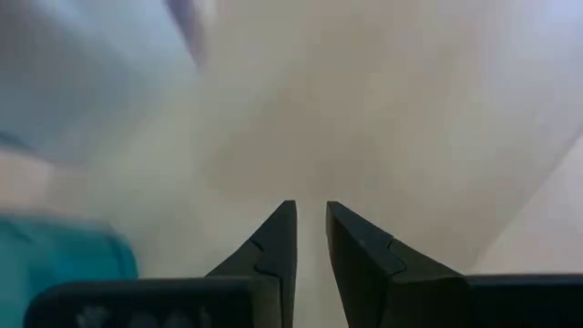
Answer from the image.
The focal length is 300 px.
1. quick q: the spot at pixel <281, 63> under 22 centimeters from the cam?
yes
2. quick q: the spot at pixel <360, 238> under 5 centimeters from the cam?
no
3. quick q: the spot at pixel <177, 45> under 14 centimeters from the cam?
no
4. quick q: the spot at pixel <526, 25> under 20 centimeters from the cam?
yes
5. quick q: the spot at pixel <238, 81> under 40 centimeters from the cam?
yes
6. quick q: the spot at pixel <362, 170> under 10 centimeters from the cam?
no
